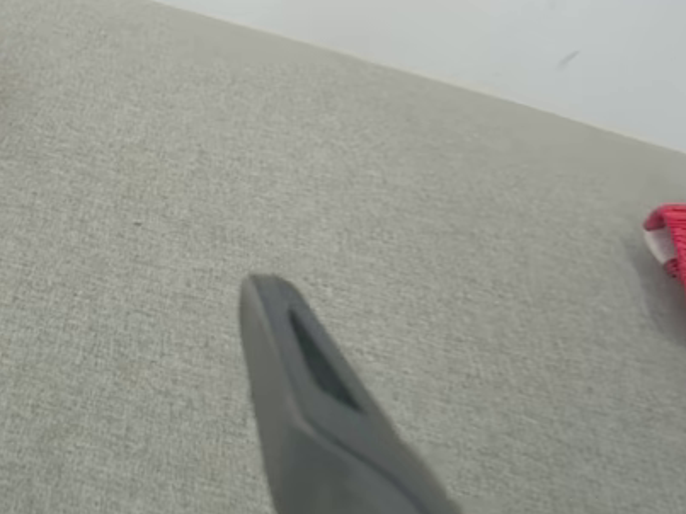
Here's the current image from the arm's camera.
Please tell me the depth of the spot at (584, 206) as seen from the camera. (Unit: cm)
about 40.4 centimeters
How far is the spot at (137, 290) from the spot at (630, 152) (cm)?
about 33.2 centimeters
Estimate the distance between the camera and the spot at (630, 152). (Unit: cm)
about 50.2 centimeters
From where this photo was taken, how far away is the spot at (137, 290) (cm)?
about 24.8 centimeters
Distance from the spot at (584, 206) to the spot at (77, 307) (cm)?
about 24.4 centimeters
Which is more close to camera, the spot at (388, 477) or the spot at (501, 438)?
the spot at (388, 477)
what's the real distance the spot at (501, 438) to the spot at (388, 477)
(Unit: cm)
about 19.5 centimeters
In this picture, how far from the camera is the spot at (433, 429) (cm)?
about 25.7 centimeters
